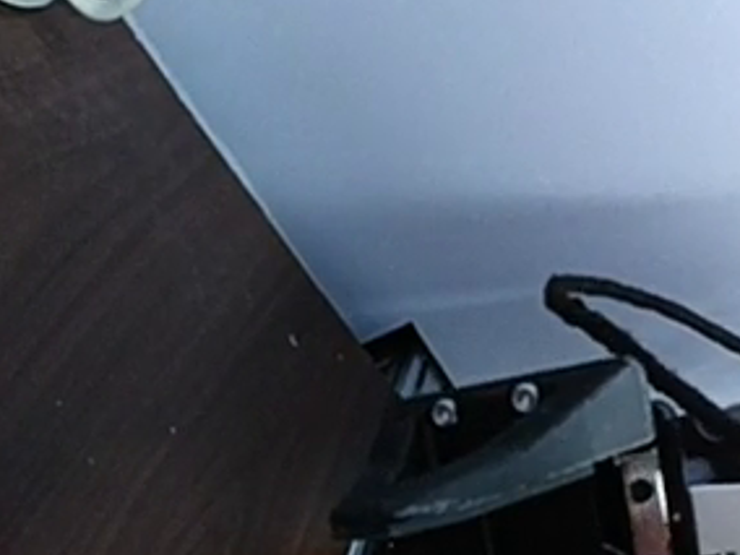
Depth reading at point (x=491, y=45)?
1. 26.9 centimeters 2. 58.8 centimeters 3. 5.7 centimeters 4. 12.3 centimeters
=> 2. 58.8 centimeters
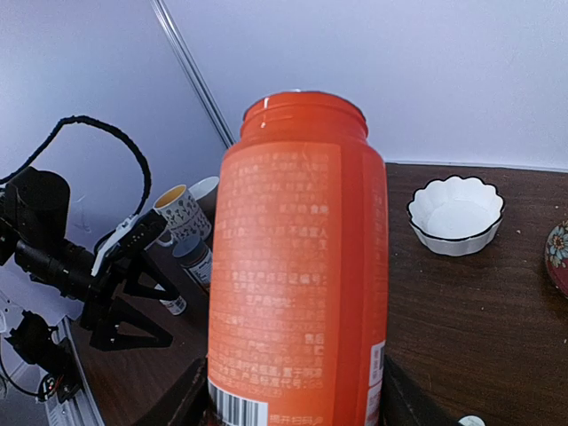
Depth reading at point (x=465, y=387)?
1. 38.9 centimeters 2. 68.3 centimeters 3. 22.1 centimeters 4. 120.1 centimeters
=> 3. 22.1 centimeters
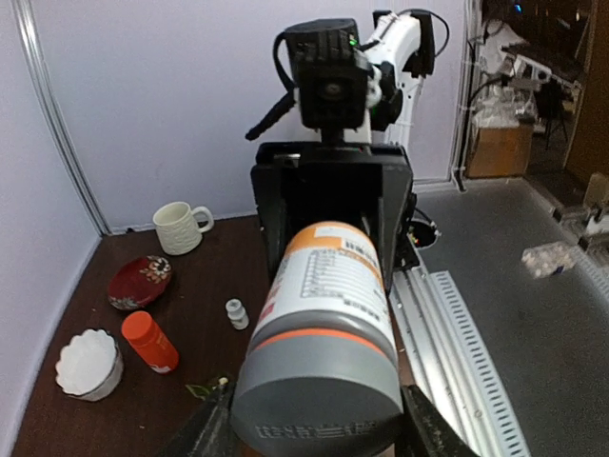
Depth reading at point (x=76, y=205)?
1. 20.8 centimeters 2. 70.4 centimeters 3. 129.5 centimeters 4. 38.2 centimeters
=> 2. 70.4 centimeters
